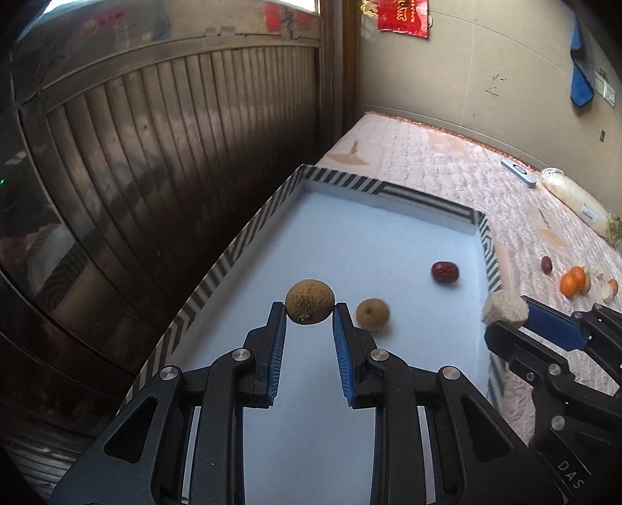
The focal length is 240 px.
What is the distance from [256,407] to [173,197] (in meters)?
0.26

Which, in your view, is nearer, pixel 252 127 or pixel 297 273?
pixel 297 273

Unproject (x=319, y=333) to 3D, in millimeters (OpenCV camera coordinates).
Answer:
(9, 59, 171)

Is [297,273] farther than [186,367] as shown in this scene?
Yes

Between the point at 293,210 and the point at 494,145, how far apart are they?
2.639ft

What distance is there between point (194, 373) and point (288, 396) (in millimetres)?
92

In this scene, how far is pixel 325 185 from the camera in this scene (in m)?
0.28

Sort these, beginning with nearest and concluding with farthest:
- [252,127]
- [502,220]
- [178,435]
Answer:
[178,435], [502,220], [252,127]

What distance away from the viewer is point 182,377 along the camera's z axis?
6.5 centimetres

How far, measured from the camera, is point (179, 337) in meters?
0.15

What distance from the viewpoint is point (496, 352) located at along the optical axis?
89mm

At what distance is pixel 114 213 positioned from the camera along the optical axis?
0.18 metres

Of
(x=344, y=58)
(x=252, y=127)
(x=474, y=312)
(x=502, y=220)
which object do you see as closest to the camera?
(x=474, y=312)

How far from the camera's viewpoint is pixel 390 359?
7.5cm

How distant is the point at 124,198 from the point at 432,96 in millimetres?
852

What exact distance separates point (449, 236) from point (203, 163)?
0.32 metres

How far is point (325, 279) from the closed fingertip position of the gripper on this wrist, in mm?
76

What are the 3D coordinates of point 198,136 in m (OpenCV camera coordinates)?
(-0.139, -0.149, 0.257)

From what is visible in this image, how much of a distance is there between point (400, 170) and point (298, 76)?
12.61 inches

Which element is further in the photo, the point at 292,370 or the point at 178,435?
the point at 292,370

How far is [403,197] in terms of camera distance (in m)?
0.25

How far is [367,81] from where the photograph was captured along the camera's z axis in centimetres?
63.9

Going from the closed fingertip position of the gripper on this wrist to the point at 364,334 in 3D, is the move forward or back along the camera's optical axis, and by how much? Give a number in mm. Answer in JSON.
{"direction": "back", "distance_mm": 39}

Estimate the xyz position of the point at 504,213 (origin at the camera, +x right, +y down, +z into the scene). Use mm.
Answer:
(301, -61, 271)

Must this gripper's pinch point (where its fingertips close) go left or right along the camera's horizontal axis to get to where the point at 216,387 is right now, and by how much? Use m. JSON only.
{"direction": "left", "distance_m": 0.028}

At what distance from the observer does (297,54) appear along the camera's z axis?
384 mm

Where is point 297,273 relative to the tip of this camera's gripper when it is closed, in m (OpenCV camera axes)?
(-0.009, -0.018, 0.078)
